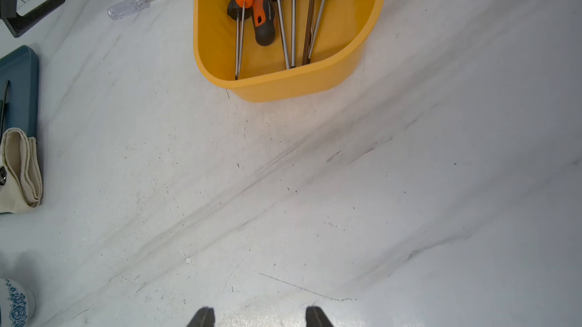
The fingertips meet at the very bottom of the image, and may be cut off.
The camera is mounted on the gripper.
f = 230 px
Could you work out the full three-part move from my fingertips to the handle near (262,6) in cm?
Travel 0 cm right, 14 cm up and 23 cm forward.
